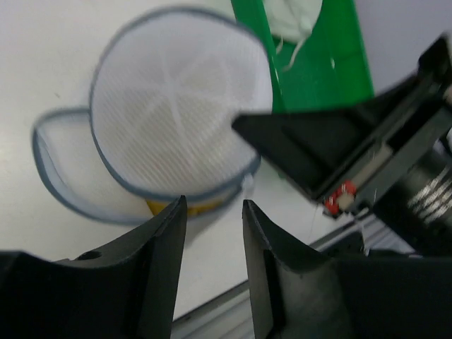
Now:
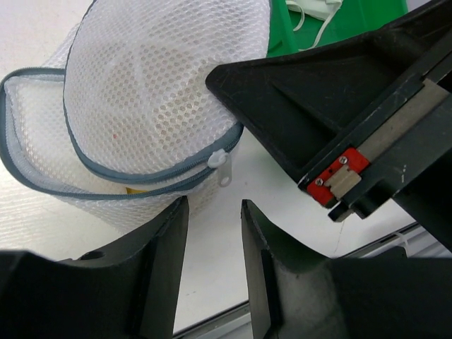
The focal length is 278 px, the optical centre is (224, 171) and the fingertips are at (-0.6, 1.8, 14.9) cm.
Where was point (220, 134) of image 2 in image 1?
[247, 165]
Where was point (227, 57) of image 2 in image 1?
[245, 106]
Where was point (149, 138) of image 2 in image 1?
[189, 166]
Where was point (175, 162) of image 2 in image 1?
[212, 184]
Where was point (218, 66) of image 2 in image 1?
[239, 112]
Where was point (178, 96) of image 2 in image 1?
[211, 135]
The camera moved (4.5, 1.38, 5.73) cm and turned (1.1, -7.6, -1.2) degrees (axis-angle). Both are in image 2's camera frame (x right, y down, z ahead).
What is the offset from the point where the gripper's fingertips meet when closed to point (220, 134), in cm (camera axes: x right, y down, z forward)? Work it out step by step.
In image 1: (247, 165)
Lens distortion: small
Without the rotation = (247, 165) rotated by (-1.1, 7.6, 1.2) degrees = (285, 171)
Parallax in x = 285 − 220 = 65 px
Pixels from centre = 285 − 224 = 61 px
Depth = (focal length × move right − pixels from centre × move ahead) ÷ parallax = (278 × 4.5 − 61 × 5.73) ÷ 65 = (1251 − 349.53) ÷ 65 = 901.47 ÷ 65 = 13.9 cm
Right of the camera = (x − centre x) × depth ÷ focal length = (220 − 224) × 13.9 ÷ 278 = -0.2 cm
Down from the camera = (y − centre y) × depth ÷ focal length = (134 − 171) × 13.9 ÷ 278 = -1.9 cm
Offset = (right, down, depth) − fingertips = (-0.2, -1.9, 13.9) − (-0.6, 1.8, 14.9) = (0.4, -3.7, -1.0) cm
If I closed now, would that point be between the fingertips? no
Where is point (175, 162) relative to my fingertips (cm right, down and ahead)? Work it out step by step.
In image 1: (212, 184)
Lens distortion: small
Without the rotation = (212, 184) rotated by (-1.1, 7.6, 1.2) degrees = (249, 190)
Parallax in x = 249 − 175 = 74 px
Pixels from centre = 249 − 224 = 25 px
Depth = (focal length × move right − pixels from centre × move ahead) ÷ parallax = (278 × 4.5 − 25 × 5.73) ÷ 74 = (1251 − 143.25) ÷ 74 = 1107.75 ÷ 74 = 15.0 cm
Right of the camera = (x − centre x) × depth ÷ focal length = (175 − 224) × 15.0 ÷ 278 = -2.6 cm
Down from the camera = (y − centre y) × depth ÷ focal length = (162 − 171) × 15.0 ÷ 278 = -0.5 cm
Offset = (right, down, depth) − fingertips = (-2.6, -0.5, 15.0) − (-0.6, 1.8, 14.9) = (-2.0, -2.3, 0.1) cm
If I closed now, would that point be between the fingertips? no
